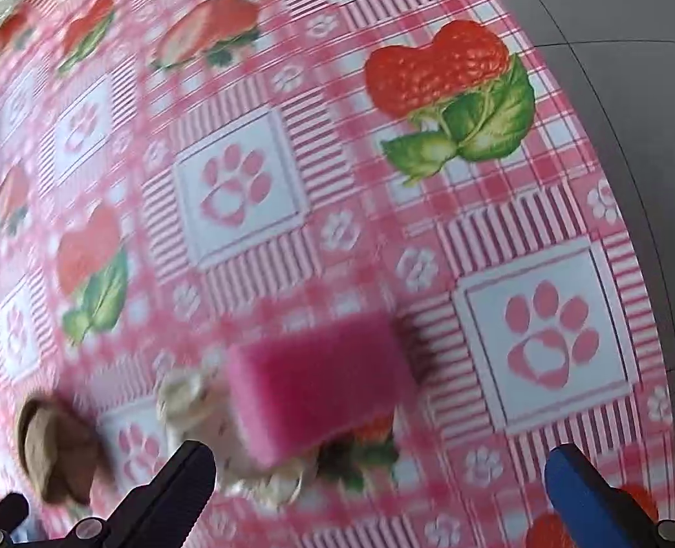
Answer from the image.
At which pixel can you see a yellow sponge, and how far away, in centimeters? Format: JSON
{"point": null, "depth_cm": null}

Would you say the point at <661, 338> or the point at <94, 136> is farther from the camera? Format: JSON
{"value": "point at <661, 338>"}

please estimate depth for the point at <610, 389>
Answer in centimeters. Format: JSON
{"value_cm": 14.4}

